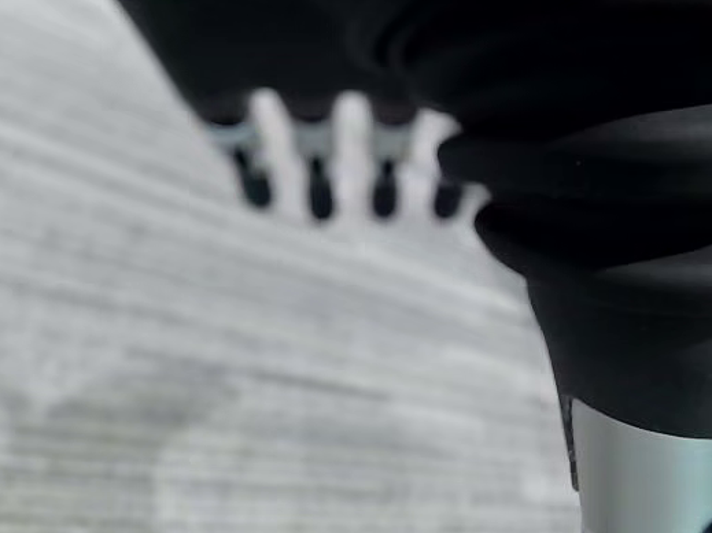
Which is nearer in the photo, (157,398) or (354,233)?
(157,398)

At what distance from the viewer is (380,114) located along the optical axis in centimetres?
12.2

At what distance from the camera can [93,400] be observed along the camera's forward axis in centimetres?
27.6

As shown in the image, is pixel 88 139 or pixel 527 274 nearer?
pixel 527 274

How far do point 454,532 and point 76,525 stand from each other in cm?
26.1

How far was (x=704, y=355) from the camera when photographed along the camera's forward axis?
2.75 inches

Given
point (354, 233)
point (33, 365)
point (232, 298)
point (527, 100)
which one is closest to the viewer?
point (527, 100)

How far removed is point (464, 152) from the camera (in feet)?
0.26

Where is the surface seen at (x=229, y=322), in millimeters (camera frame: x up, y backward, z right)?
(-48, -362, -105)

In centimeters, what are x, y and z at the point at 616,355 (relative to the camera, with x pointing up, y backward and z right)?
(-1.7, -7.8, 4.9)

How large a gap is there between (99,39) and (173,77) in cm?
48.7

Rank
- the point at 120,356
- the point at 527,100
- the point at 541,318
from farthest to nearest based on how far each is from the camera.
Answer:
the point at 120,356
the point at 541,318
the point at 527,100

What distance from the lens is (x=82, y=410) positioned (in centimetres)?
27.0

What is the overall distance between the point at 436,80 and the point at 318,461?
306mm

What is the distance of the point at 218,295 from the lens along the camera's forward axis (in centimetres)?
37.4

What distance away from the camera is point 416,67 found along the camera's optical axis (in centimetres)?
7.5

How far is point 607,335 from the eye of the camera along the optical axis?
77 mm

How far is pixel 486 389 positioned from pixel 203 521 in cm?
30.5

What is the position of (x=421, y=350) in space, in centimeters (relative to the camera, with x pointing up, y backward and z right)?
(-8.8, -44.4, 6.9)

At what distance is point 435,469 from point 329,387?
0.12 m

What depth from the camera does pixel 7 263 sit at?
0.31 meters

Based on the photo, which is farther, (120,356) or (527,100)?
(120,356)

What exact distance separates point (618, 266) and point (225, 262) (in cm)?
36.6
